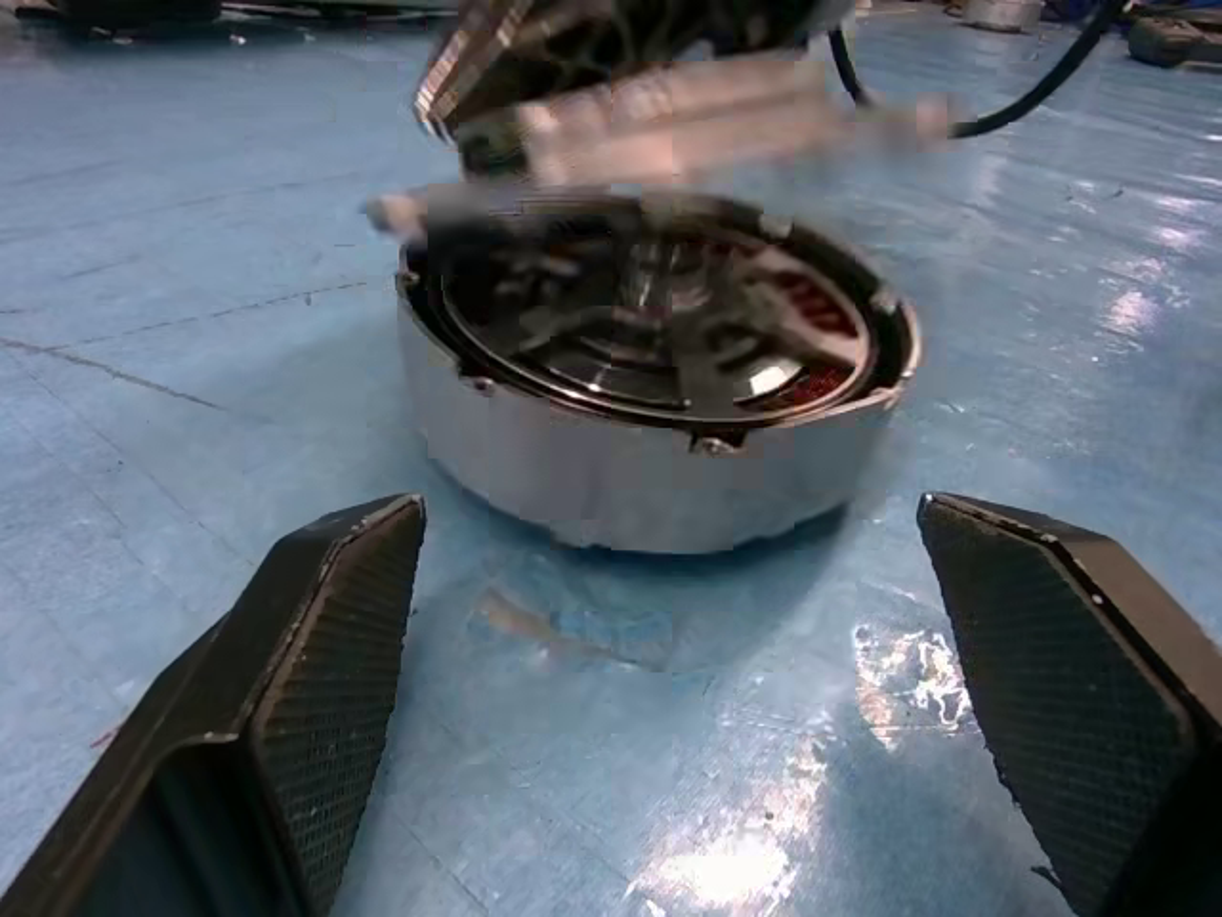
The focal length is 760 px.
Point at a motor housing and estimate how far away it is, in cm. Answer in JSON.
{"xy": [650, 430], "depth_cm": 10.2}
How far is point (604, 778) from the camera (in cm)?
9.6
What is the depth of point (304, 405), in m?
0.157
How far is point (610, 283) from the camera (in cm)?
14.3
